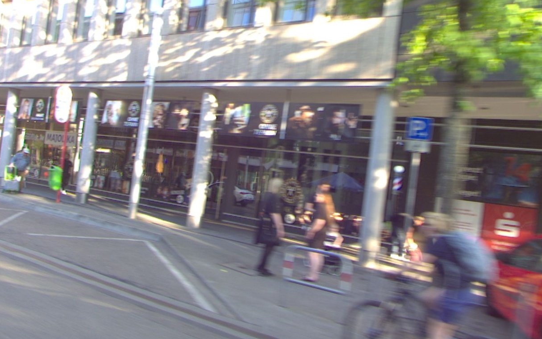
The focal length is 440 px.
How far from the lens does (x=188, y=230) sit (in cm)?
1192

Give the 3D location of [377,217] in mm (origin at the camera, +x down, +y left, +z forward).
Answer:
(1018, -2372, 9725)

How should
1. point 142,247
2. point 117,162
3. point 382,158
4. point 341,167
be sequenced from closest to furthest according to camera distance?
point 142,247 → point 382,158 → point 341,167 → point 117,162

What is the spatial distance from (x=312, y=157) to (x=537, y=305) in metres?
11.7

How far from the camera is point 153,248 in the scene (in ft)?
29.7

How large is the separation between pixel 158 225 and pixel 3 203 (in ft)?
16.3

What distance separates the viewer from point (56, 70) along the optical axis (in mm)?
15877

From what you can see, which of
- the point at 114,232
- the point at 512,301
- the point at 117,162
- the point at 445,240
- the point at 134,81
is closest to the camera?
the point at 445,240

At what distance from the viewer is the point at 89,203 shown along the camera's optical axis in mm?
15689

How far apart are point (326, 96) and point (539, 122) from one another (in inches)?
208

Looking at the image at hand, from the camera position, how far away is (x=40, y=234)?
9.19 meters

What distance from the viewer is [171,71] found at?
12946 mm

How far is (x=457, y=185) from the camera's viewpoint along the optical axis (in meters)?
5.28

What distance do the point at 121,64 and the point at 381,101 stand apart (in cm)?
847

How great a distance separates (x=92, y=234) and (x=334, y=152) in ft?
24.7

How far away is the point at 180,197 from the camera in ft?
55.6

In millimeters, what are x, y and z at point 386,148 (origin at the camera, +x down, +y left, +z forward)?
(-430, -2561, 9759)

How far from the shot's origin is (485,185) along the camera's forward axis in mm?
11368

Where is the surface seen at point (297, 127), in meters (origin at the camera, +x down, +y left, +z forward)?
(-0.99, -0.67, 11.06)

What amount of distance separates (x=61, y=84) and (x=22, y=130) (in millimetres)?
15115

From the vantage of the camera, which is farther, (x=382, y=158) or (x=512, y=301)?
(x=382, y=158)

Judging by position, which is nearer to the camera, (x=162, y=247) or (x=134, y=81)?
(x=162, y=247)

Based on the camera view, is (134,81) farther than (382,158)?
Yes
